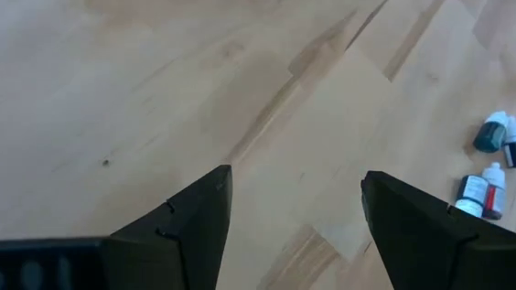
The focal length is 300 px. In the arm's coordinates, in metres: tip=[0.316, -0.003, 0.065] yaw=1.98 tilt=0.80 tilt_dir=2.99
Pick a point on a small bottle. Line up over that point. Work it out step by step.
Small bottle: pixel (489, 140)
Going straight down, the gripper lands at: (239, 192)
Offset right in the picture ≈ 0.212 m
Offset up in the picture ≈ 0.050 m
Picture right, in the arm's axes = (cos(yaw), sin(yaw)) = (cos(1.98), sin(1.98)) = (-0.398, 0.917)
Picture up, in the arm's axes = (-sin(yaw), cos(yaw)) = (-0.917, -0.398)
Move = offset right × picture right + offset up × picture up = 0.212 × (-0.398, 0.917) + 0.050 × (-0.917, -0.398) = (-0.130, 0.175) m
New position = tip + move = (0.316, -0.003) + (-0.130, 0.175) = (0.186, 0.172) m
Length of the move = √((-0.130)² + 0.175²) = 0.218 m
Lined up already (within 0.02 m)? 0.218 ≥ 0.02, so no
